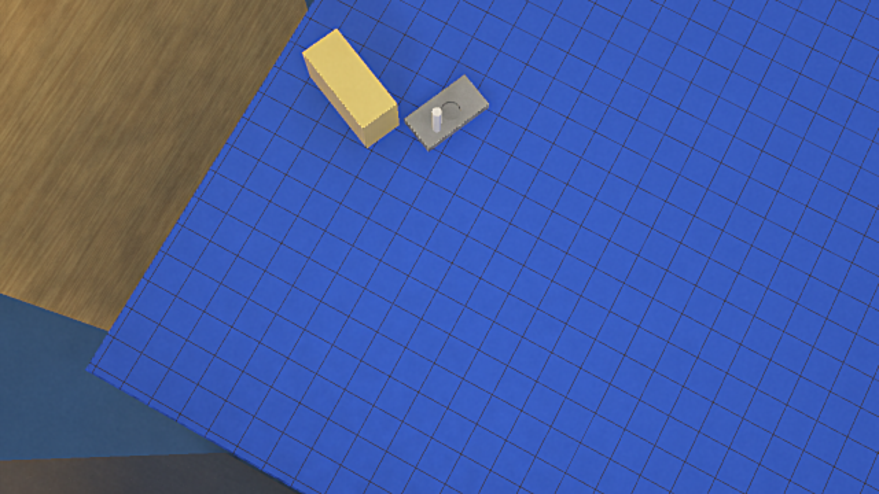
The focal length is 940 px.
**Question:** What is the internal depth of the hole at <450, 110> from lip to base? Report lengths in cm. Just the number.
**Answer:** 0.5

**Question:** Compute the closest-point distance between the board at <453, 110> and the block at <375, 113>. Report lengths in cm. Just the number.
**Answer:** 0.6

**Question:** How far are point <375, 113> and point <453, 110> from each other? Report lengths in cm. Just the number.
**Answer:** 9.9

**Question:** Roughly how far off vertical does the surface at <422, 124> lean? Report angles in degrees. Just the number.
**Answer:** 89

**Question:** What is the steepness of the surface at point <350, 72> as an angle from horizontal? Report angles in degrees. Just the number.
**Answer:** 0

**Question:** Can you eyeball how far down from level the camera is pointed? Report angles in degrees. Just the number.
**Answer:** 78

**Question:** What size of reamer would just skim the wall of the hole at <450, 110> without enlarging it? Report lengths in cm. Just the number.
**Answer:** 2.1

